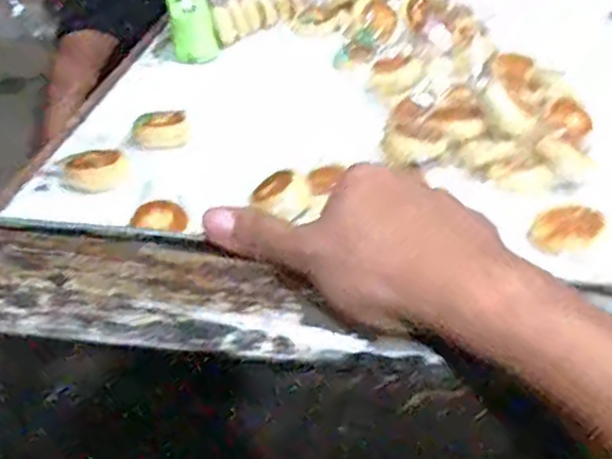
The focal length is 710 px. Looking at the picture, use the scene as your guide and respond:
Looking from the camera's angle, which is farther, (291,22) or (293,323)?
(291,22)

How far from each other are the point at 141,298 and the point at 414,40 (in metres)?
1.319

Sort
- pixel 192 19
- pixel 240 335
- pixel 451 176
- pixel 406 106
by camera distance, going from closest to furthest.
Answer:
pixel 240 335 < pixel 451 176 < pixel 406 106 < pixel 192 19

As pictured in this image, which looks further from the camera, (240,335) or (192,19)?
(192,19)

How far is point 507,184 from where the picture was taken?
1073 mm

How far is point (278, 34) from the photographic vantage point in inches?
70.06

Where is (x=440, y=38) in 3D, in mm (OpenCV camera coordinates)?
(277, -394, 1495)

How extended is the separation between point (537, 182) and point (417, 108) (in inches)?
10.17

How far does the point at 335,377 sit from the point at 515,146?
0.931 metres

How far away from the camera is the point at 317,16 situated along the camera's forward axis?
1.731 metres

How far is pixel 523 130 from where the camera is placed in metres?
1.138

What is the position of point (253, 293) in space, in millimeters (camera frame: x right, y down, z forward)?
(-22, 26, 287)

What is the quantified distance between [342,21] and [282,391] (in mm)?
1434

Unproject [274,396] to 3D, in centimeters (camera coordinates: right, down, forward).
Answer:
(-1.2, 6.4, 26.9)

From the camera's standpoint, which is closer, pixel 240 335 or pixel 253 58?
pixel 240 335

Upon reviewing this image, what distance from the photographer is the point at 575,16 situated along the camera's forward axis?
170.5cm

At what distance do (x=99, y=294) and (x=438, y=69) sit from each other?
132.3 cm

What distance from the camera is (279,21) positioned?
176.5 cm

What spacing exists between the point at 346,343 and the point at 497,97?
987 millimetres

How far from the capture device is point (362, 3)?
1557 mm

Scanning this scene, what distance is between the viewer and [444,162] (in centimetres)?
112.3

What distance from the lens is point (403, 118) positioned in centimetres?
122.5

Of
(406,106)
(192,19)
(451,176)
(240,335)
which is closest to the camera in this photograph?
(240,335)
